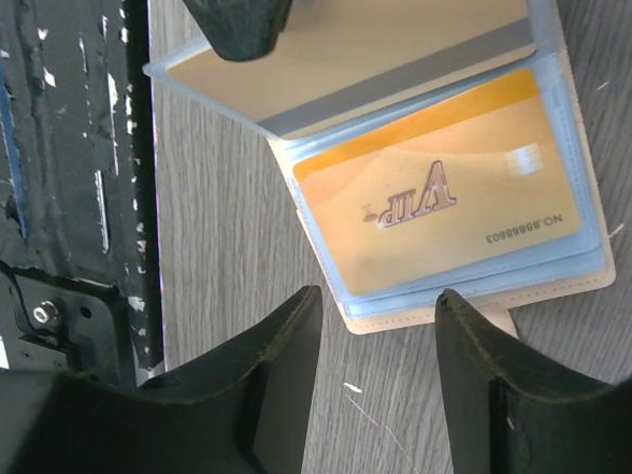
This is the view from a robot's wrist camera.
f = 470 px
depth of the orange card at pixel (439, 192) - 15.4 centimetres.
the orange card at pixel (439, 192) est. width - 5.3 centimetres.
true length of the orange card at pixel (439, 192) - 8.4 centimetres.
